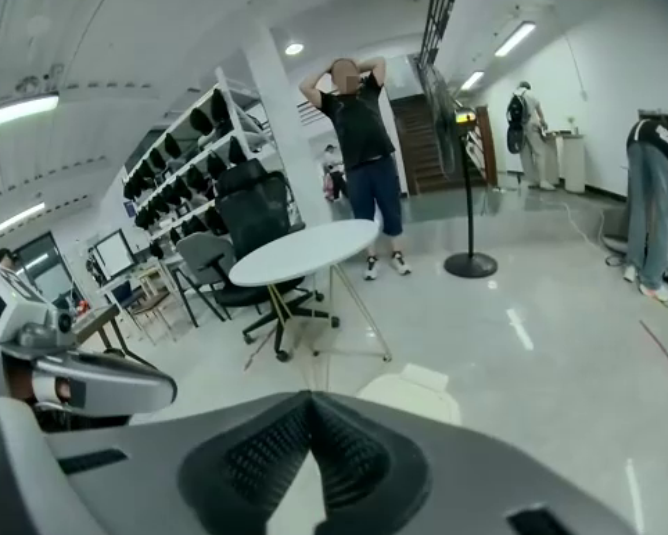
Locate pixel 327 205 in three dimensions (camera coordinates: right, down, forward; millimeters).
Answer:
(-56, -600, 2005)

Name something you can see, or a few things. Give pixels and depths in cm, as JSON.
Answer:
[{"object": "fan stand", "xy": [470, 264], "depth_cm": 148.2}]

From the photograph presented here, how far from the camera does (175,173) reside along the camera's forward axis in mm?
1587

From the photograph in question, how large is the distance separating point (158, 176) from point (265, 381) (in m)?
2.32

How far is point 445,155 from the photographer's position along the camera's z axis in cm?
124.0

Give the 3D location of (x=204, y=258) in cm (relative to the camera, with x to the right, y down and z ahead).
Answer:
(-89.3, -7.7, 129.2)

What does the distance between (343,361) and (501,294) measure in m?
1.07

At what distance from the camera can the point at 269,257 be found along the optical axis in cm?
63.7

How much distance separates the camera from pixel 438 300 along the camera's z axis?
1263 mm

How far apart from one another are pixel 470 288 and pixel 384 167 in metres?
1.03

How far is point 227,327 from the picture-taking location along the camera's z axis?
5.144 ft

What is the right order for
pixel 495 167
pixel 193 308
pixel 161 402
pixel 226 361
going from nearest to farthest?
pixel 161 402, pixel 226 361, pixel 193 308, pixel 495 167

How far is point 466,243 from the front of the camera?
180.8 centimetres

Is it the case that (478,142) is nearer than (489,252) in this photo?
No

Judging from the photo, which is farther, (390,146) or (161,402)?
(390,146)

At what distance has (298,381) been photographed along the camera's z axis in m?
0.94

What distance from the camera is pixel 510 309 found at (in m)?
0.99

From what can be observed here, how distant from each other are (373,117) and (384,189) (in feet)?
1.71
